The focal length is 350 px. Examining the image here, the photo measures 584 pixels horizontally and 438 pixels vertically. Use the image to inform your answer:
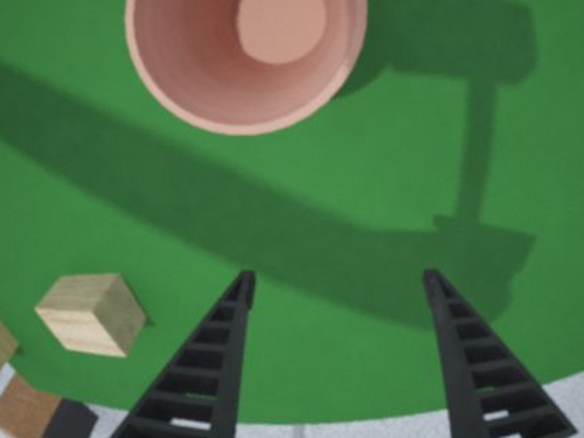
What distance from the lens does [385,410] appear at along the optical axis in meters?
0.335

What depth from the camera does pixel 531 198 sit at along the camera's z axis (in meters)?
0.185

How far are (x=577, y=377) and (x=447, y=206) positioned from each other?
2372 mm

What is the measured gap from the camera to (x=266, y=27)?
0.153 meters

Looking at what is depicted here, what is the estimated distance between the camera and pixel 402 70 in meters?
0.159

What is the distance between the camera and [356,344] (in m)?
0.274

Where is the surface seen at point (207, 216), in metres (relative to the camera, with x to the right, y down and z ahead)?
(-0.055, -0.002, 0.223)

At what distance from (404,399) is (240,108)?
332 mm

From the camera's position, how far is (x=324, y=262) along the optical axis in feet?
0.757

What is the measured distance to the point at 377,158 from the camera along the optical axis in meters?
0.187

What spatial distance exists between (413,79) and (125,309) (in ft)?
0.895

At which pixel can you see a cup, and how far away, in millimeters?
(245, 14), 151 millimeters

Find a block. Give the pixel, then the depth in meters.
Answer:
(93, 314), 0.229 meters

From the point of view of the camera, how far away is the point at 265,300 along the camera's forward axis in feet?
0.844

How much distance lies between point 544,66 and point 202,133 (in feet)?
0.651

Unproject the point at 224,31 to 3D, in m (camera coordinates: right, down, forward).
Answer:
(-0.033, -0.090, 0.150)
